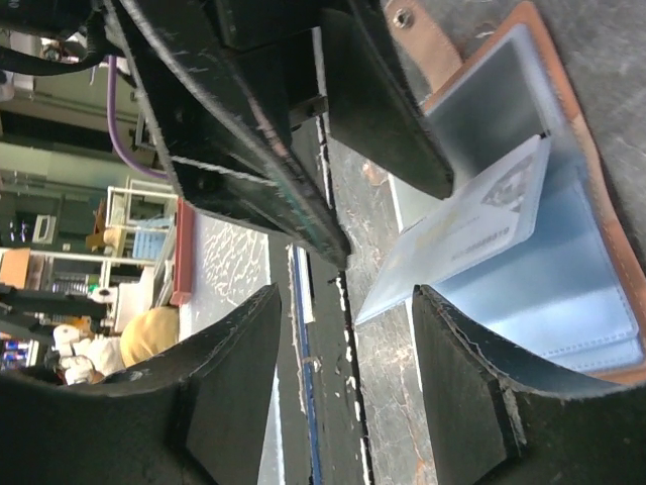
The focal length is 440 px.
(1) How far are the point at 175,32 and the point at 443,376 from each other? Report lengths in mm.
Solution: 124 mm
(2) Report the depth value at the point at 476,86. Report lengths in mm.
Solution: 198 mm
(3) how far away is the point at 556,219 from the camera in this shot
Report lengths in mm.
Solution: 153 mm
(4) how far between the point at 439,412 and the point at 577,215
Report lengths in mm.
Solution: 90 mm
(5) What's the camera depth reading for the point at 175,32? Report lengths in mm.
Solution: 135 mm
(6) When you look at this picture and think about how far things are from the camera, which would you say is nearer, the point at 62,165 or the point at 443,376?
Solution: the point at 443,376
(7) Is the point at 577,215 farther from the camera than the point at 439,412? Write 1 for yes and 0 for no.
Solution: 1
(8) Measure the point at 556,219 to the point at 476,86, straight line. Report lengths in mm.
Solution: 79 mm
